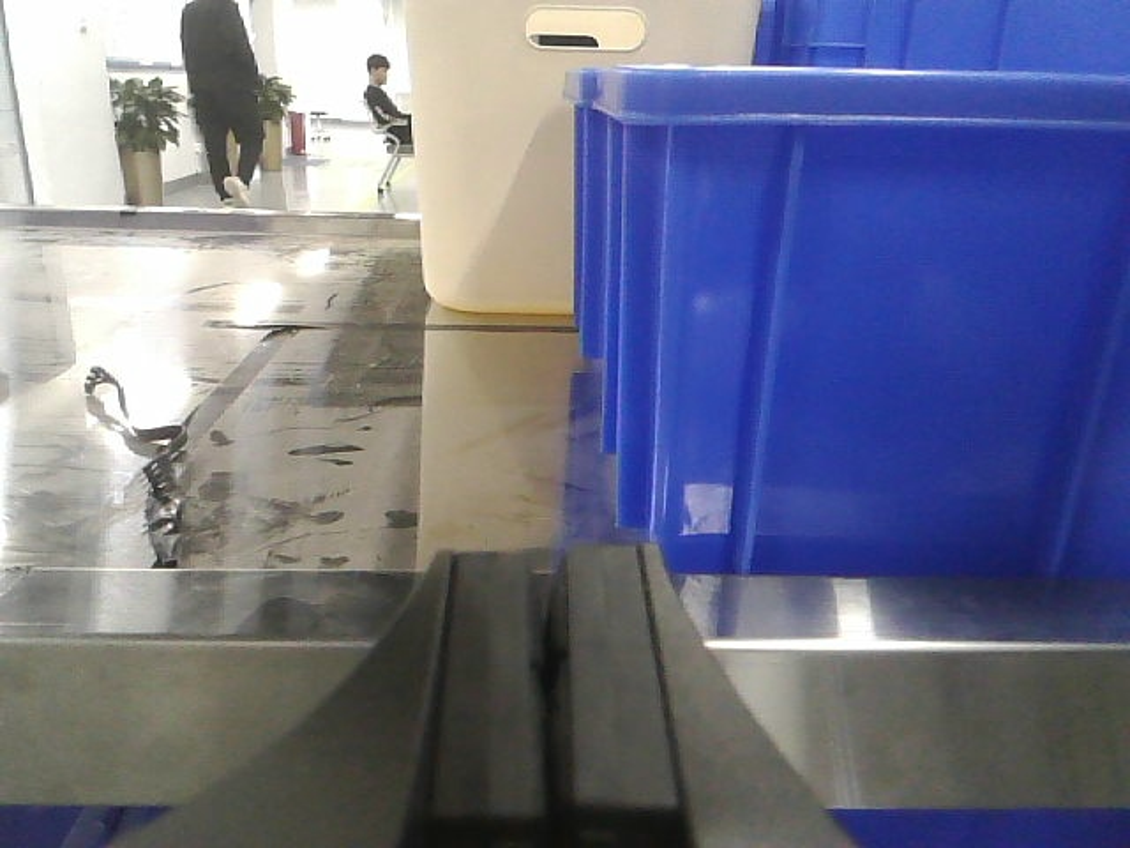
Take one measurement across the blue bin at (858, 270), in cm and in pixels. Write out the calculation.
True span ≈ 15.8 cm
Edge pixels: (858, 71), (858, 575)
Apparent span = 575 - 71 = 504 px
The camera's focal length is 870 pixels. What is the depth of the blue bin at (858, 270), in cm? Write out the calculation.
Distance = focal length · true span / apparent span = 870 · 15.8 / 504 = 27.3 cm
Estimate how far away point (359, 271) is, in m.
0.76
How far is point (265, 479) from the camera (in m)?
0.38
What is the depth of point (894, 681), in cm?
24.7
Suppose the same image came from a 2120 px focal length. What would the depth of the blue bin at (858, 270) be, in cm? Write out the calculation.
Distance = focal length · true span / apparent span = 2120 · 15.8 / 504 = 66.5 cm
